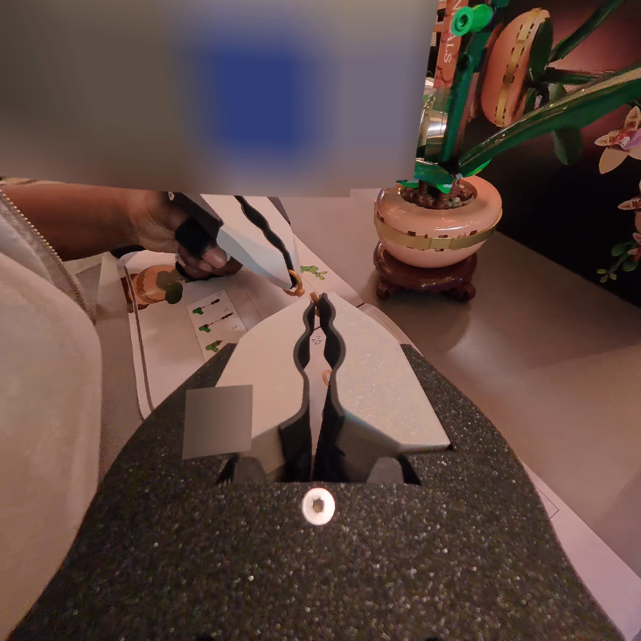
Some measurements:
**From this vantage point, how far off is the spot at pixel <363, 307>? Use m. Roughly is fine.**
It's 0.22 metres away.

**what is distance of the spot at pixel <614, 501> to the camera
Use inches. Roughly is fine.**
Looks like 5 inches.

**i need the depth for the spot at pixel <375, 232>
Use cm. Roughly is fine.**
It's about 28 centimetres away.

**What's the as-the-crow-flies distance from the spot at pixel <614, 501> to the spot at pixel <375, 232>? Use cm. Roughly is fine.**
Straight line: 25 centimetres.

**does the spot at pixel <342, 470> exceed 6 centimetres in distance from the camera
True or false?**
true

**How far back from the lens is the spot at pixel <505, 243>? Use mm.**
It's about 249 millimetres away.

